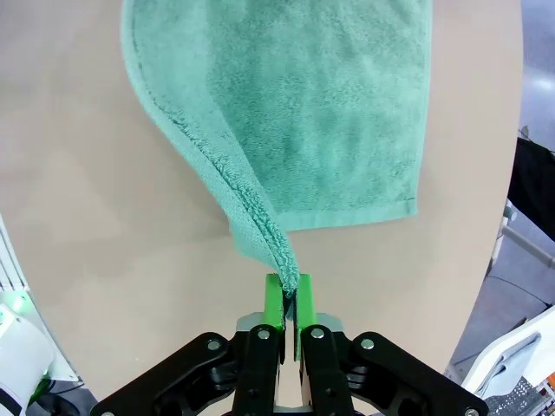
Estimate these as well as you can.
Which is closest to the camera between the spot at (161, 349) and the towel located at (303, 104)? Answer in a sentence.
The towel located at (303, 104) is closer.
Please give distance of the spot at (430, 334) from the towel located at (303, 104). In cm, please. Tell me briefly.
Estimated: 38.7 cm.
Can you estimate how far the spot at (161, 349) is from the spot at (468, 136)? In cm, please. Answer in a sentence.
They're about 42.4 cm apart.
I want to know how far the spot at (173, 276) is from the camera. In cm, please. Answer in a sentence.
The camera is 28.9 cm from the spot at (173, 276).
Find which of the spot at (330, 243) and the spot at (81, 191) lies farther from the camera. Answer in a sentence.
The spot at (330, 243) is further.
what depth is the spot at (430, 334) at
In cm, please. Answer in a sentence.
That's 41.6 cm.
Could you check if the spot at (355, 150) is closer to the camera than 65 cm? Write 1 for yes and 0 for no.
1
